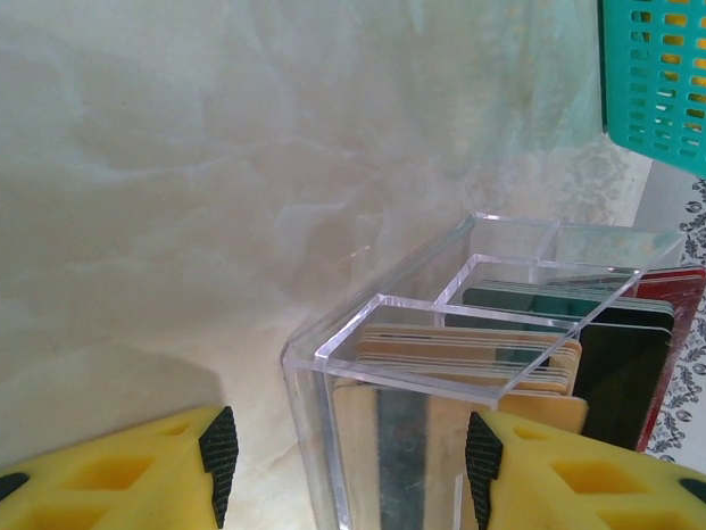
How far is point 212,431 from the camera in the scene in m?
0.079

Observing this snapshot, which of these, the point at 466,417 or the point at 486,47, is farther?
the point at 486,47

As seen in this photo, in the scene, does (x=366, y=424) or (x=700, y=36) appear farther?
(x=700, y=36)

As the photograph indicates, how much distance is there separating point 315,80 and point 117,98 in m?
0.041

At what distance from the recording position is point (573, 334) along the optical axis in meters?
0.110

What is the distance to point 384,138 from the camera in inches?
4.54

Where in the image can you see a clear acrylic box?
(392,305)

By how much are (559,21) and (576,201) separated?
12.4cm

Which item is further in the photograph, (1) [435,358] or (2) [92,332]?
(1) [435,358]

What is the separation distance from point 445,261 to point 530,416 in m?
0.064

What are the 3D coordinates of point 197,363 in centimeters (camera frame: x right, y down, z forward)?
(-3.1, 2.0, 8.8)

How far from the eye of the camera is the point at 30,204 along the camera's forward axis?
6.0 centimetres

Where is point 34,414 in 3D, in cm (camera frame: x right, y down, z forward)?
(-4.9, 2.3, 6.7)

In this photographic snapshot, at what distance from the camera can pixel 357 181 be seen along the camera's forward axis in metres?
0.111

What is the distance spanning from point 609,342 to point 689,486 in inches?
2.20

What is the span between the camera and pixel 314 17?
0.088 meters

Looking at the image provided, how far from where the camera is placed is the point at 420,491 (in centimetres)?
10.9

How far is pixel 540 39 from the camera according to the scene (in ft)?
0.563
